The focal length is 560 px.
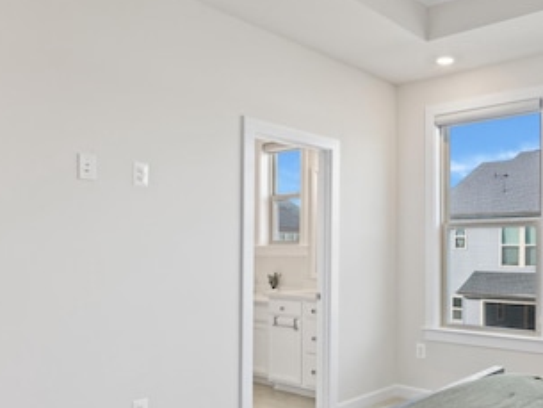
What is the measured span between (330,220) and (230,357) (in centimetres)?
127

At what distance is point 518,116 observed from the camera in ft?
13.0

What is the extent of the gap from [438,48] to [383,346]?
2.35 meters

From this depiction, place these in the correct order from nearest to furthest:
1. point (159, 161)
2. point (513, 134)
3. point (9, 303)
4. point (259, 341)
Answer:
point (9, 303) → point (159, 161) → point (513, 134) → point (259, 341)

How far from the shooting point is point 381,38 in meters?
3.69

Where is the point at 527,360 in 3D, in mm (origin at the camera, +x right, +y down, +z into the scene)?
(1830, 1118, 3666)

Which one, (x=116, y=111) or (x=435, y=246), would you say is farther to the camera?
(x=435, y=246)

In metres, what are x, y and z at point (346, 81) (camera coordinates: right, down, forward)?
(0.58, -0.91, 4.24)

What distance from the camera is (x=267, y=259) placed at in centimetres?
577

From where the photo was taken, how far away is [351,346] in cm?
417

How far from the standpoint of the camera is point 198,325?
127 inches

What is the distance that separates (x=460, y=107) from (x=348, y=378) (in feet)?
7.43

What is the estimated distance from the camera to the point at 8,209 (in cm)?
259

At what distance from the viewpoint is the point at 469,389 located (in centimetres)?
213

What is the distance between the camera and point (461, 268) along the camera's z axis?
4263mm

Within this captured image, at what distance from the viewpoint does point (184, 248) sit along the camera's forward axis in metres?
3.20

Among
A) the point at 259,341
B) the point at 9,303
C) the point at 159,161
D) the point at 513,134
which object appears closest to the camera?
the point at 9,303

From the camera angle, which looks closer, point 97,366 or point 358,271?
point 97,366

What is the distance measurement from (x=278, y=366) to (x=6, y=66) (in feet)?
10.2

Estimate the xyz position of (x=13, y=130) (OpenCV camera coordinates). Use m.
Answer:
(-1.09, -0.30, 2.64)

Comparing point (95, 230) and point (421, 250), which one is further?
point (421, 250)

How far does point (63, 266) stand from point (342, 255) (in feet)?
6.74

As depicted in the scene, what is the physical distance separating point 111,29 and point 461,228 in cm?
284
